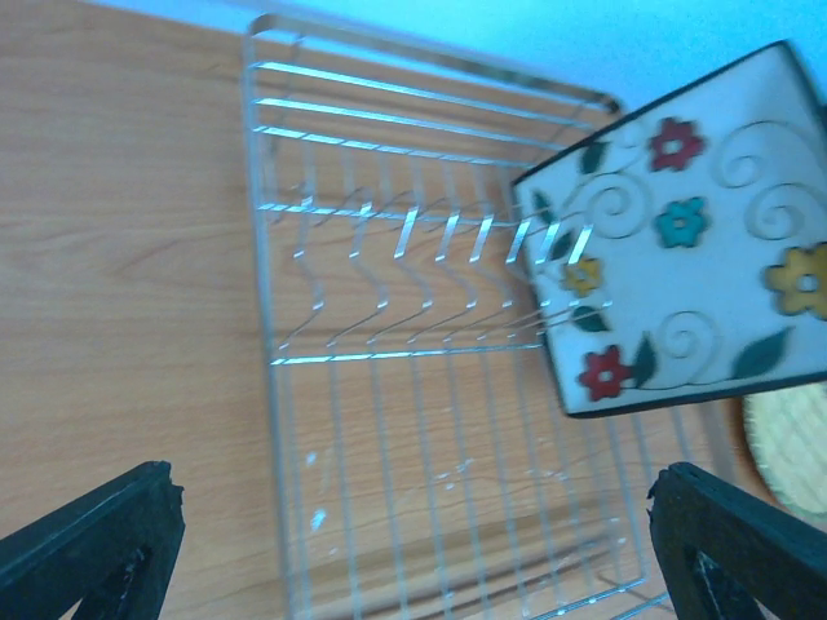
The camera is staying still. Which way should the floral plate at 676,246 move so it's centred from side to side in the photo?
Left.

Relative to the gripper, is the rack at 441,490 positioned on the left or the right in this image?
Right.

Does the yellow flower at 799,280 need moving right or left to be centred horizontally in the frame?
Left.

is the yellow flower at 799,280 down or up from the rack at 441,490 in the frame
Up.

To get the floral plate at 676,246 to the rack at 441,490, which way does it have to go in the frame: down or up?
Down.

